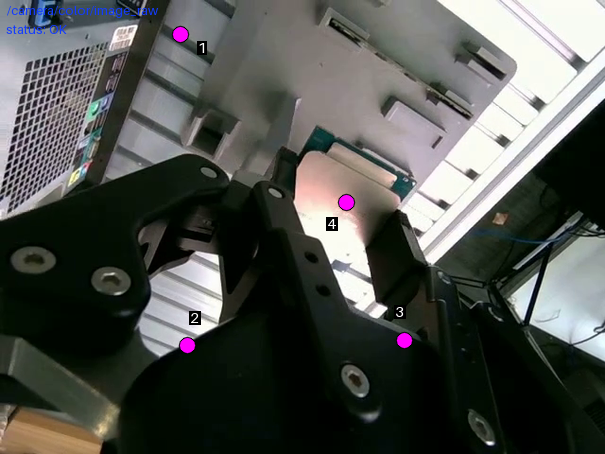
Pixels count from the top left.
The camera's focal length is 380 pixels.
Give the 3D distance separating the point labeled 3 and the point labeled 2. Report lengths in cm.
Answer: 4.9 cm.
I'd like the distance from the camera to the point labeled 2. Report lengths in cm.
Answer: 6.5 cm.
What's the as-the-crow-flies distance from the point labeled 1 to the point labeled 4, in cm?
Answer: 24.0 cm.
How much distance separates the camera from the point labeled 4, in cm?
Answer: 14.8 cm.
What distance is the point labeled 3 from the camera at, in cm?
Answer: 8.7 cm.
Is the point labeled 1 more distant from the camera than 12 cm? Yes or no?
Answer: Yes.
